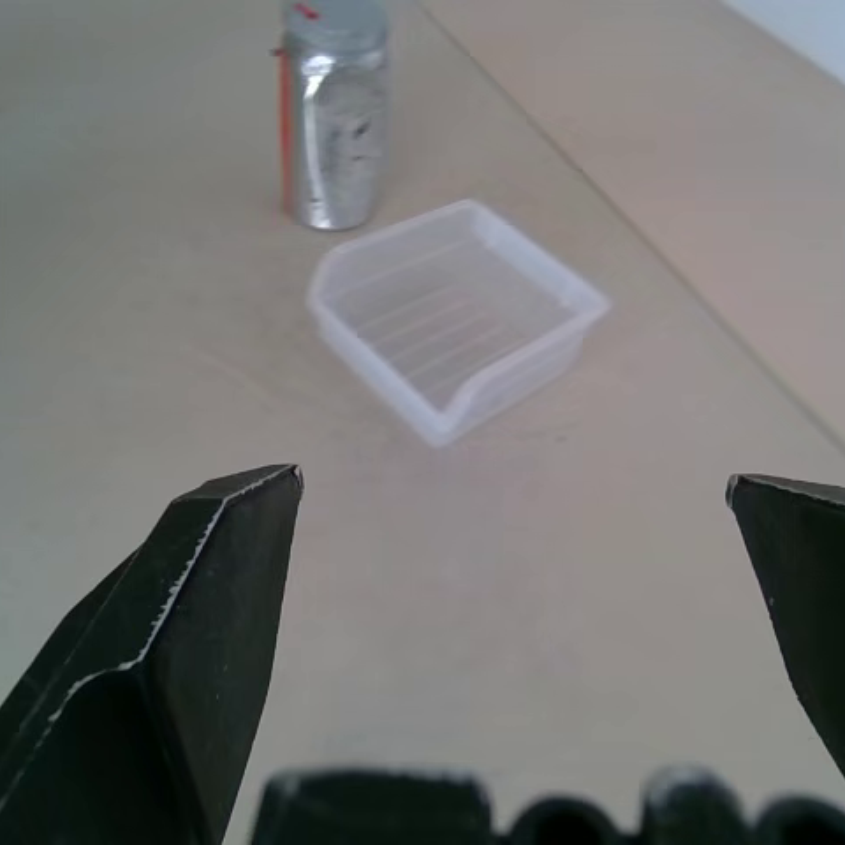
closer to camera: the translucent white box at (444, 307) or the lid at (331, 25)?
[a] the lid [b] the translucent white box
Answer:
[a] the lid
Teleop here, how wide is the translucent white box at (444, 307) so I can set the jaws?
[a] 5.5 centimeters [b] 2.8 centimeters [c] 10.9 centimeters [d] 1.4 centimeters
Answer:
[c] 10.9 centimeters
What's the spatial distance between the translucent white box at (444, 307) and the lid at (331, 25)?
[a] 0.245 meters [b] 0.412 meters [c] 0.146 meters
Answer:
[c] 0.146 meters
